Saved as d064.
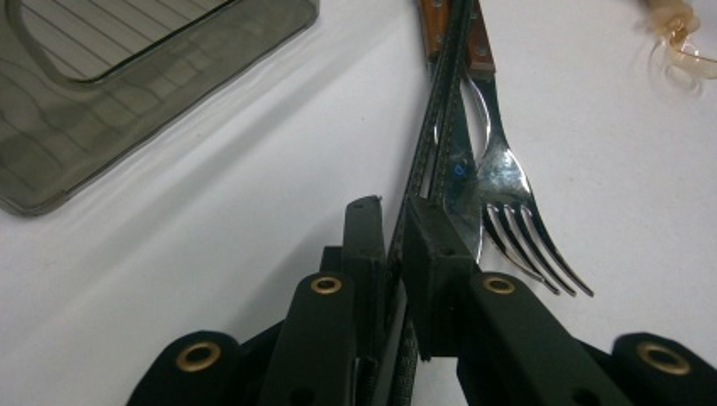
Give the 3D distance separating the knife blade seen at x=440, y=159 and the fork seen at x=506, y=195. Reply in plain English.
~32 mm
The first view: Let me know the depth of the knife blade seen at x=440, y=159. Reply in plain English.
Roughly 129 mm.
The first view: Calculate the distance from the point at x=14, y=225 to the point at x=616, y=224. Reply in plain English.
That's roughly 212 mm.
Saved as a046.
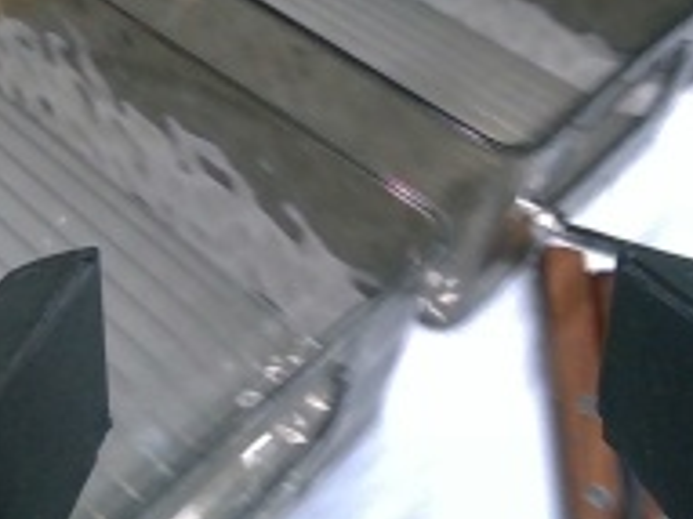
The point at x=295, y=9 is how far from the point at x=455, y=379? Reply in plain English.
Around 202 mm, point to point.
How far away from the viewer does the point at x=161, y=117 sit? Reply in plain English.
229 mm.
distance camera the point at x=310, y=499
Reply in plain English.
I'd estimate 211 mm.
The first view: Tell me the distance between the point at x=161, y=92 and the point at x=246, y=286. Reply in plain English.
Just about 75 mm.
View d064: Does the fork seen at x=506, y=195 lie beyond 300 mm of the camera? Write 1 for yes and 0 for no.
0
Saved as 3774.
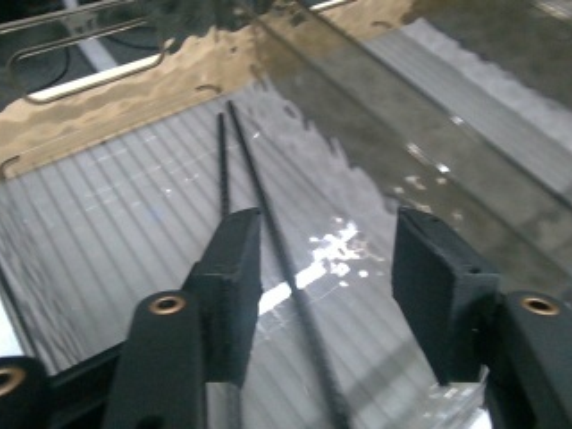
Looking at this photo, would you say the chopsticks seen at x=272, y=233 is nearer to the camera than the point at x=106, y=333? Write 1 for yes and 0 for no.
0
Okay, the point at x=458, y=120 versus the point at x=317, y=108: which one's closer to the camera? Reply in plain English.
The nearer one is the point at x=458, y=120.
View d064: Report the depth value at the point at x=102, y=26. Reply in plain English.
163 mm or so.
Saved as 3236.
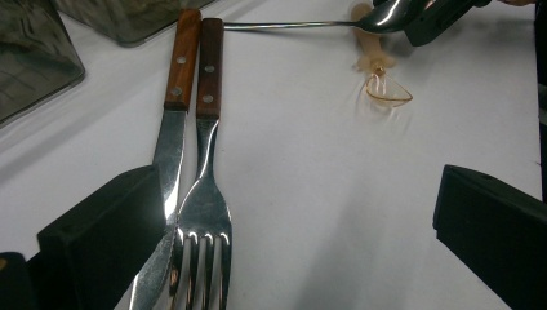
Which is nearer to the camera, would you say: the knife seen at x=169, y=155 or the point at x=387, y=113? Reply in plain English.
Looks like the knife seen at x=169, y=155.
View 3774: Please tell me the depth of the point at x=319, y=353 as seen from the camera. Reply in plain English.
Somewhere near 186 mm.
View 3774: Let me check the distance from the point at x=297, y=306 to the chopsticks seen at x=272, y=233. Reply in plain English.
About 45 mm.
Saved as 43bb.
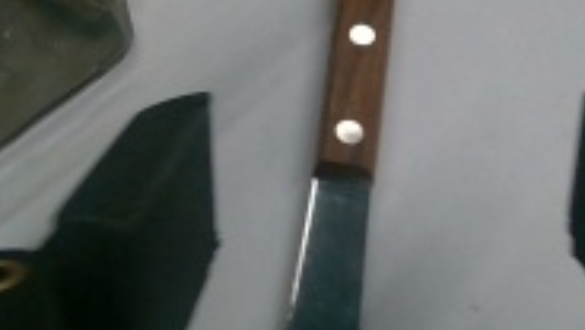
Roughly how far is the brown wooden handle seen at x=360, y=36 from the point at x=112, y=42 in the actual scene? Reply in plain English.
Looks like 59 mm.
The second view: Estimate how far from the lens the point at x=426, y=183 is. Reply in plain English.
Depth: 215 mm.
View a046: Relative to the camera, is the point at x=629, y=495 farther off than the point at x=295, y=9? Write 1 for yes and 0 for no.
0
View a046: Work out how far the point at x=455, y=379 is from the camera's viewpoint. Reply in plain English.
242 mm.
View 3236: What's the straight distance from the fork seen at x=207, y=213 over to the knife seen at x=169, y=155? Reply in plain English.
Best guess: 37 mm.
